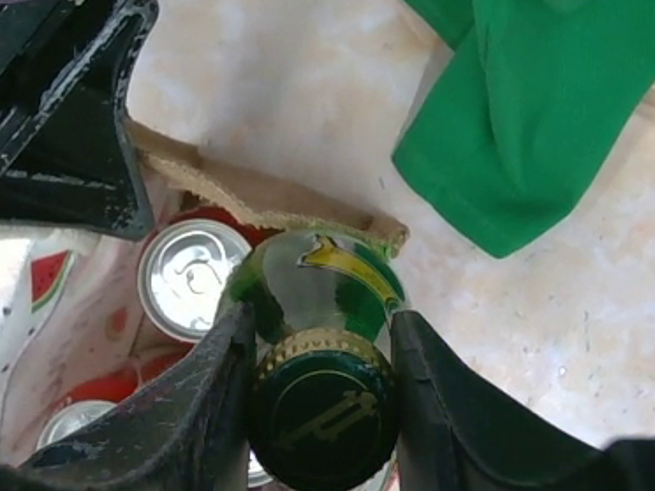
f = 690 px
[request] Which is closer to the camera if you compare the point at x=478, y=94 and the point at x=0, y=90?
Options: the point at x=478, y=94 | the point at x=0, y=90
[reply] the point at x=0, y=90
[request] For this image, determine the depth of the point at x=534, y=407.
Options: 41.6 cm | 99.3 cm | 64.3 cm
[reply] 41.6 cm
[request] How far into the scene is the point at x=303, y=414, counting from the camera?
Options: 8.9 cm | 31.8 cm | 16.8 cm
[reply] 8.9 cm
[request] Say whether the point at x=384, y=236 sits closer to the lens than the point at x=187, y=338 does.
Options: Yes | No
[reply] No
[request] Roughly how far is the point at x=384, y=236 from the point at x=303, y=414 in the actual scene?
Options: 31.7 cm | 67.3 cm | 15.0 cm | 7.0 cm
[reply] 31.7 cm
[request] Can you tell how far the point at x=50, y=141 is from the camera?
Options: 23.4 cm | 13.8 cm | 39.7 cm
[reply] 23.4 cm
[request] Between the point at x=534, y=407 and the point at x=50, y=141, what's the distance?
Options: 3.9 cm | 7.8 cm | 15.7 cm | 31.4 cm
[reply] 31.4 cm
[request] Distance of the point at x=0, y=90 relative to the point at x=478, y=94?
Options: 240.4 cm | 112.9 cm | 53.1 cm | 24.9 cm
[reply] 24.9 cm
